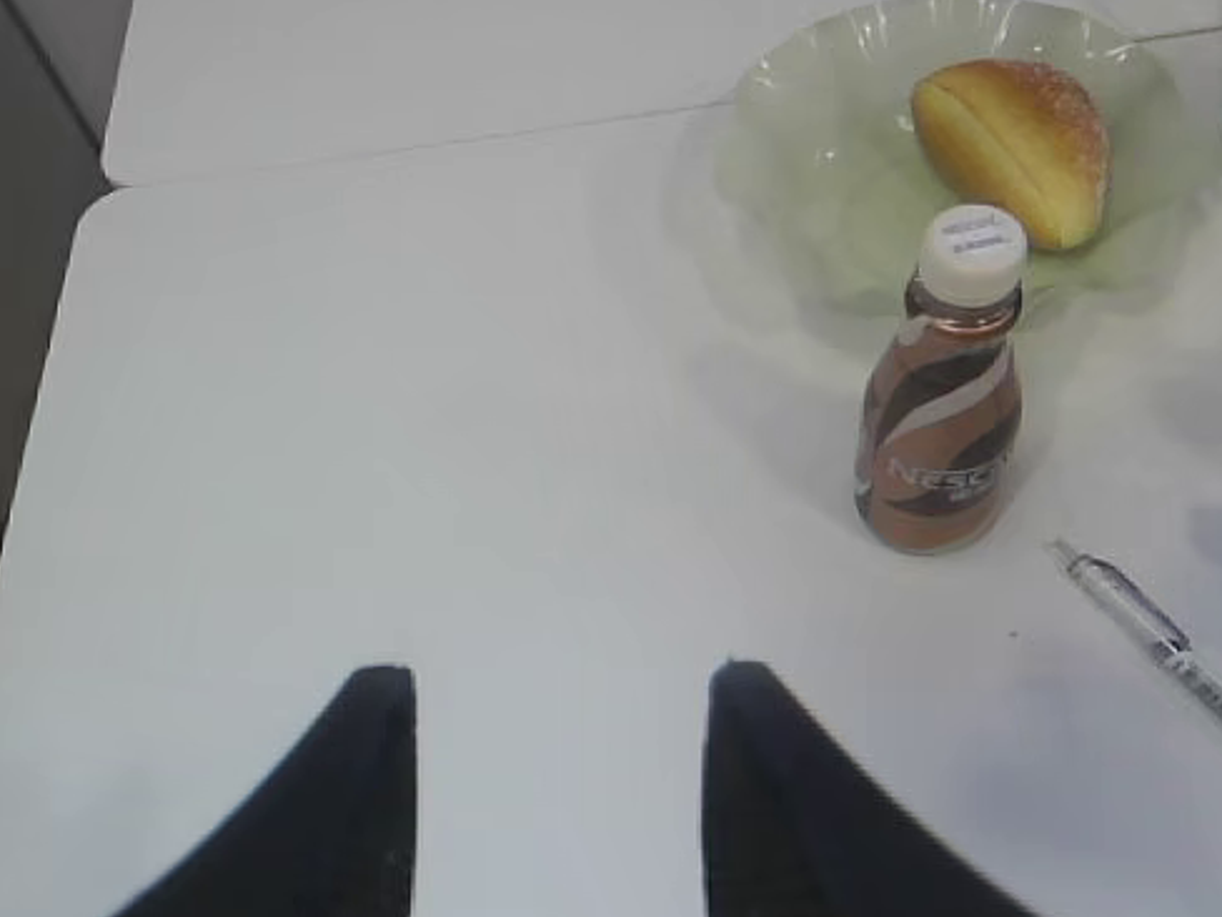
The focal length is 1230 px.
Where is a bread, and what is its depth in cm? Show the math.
Pixel: (1012, 116)
Opposite edges: (925, 155), (1108, 155)
Apparent size = 1108 − 925 = 183 px
Actual size ≈ 8.3 cm
Distance = focal length × actual size / apparent size = 1230 × 8.3 / 183 = 55.8 cm
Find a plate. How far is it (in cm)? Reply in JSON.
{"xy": [797, 146], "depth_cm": 62.8}
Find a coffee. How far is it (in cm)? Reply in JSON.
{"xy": [940, 389], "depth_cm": 43.0}
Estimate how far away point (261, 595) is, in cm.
55.0
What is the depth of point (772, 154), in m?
0.62
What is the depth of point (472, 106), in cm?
71.6
